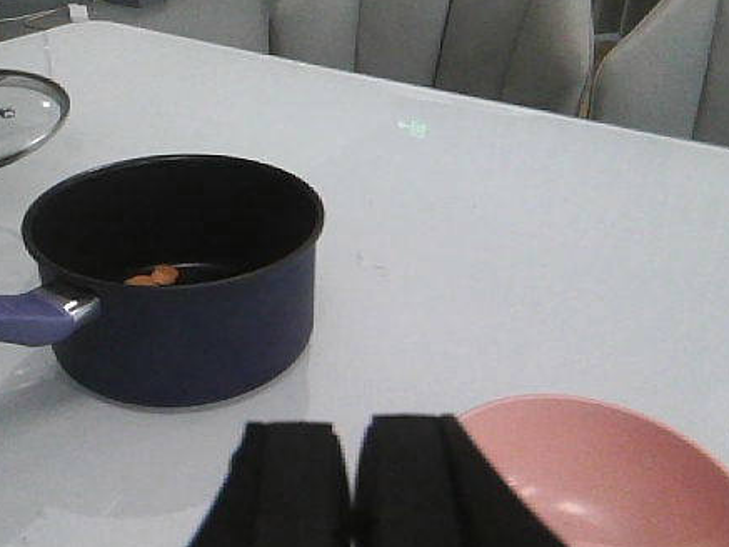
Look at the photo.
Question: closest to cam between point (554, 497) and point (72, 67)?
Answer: Point (554, 497)

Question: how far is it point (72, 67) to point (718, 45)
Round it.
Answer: 31 in

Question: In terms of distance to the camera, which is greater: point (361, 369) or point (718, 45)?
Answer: Point (718, 45)

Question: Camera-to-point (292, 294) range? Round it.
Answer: 18 in

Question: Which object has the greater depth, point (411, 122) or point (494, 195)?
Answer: Point (411, 122)

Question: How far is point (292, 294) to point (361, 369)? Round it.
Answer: 3 in

